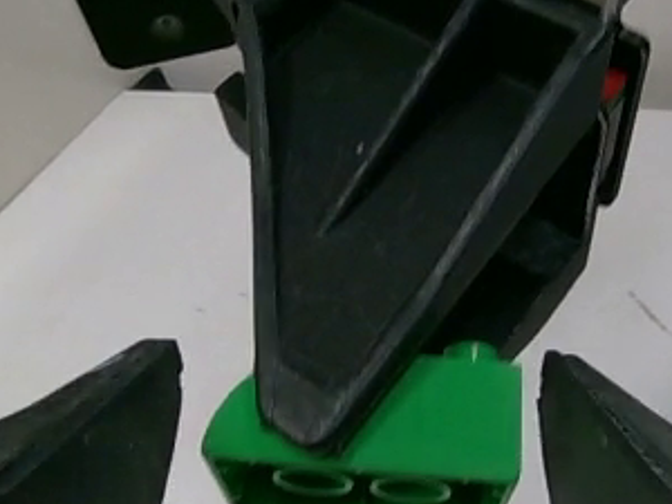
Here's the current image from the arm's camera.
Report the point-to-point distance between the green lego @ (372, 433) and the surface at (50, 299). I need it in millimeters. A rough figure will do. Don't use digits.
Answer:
Six hundred seventy-three millimetres.
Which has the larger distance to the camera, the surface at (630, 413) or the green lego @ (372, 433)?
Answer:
The green lego @ (372, 433).
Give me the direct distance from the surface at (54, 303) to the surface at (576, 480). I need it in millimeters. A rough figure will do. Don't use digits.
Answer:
Six hundred eighty-six millimetres.
